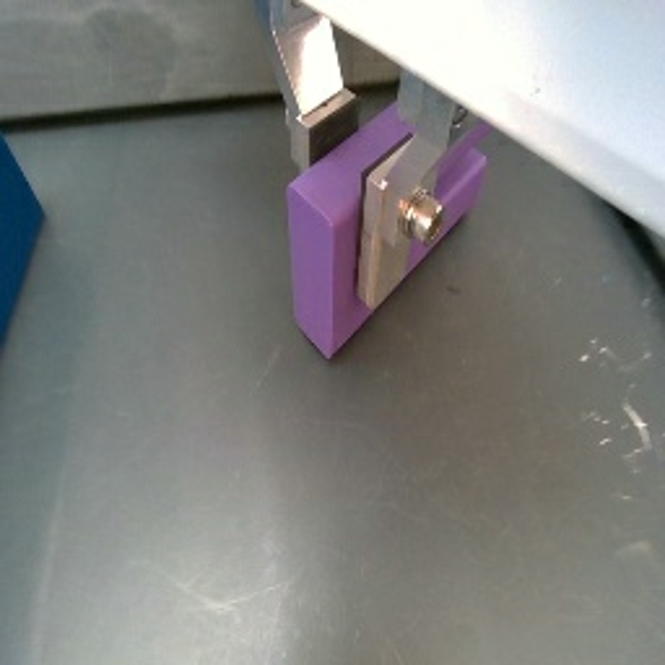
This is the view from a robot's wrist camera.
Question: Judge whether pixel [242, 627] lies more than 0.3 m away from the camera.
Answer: no

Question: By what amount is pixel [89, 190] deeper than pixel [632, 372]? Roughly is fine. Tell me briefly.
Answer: Estimated 0.04 m.

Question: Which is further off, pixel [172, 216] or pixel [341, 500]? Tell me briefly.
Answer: It would be pixel [172, 216].

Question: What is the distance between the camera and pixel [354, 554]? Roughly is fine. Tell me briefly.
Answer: Depth: 0.13 m.

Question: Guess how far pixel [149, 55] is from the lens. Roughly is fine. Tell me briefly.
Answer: About 0.22 m.

